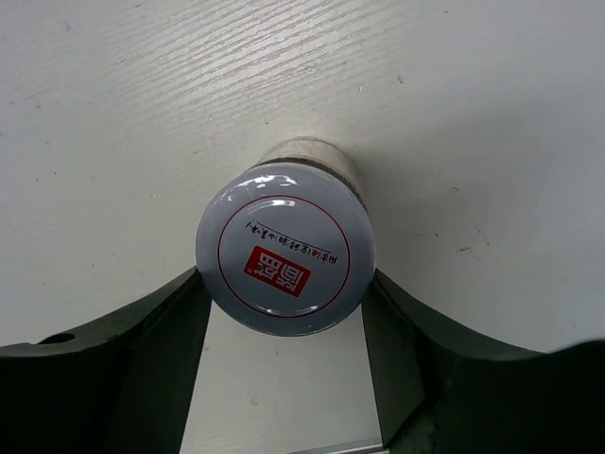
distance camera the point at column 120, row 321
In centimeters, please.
8.8cm
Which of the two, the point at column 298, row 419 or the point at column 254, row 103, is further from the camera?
the point at column 298, row 419
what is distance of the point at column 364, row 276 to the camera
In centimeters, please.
12.6cm
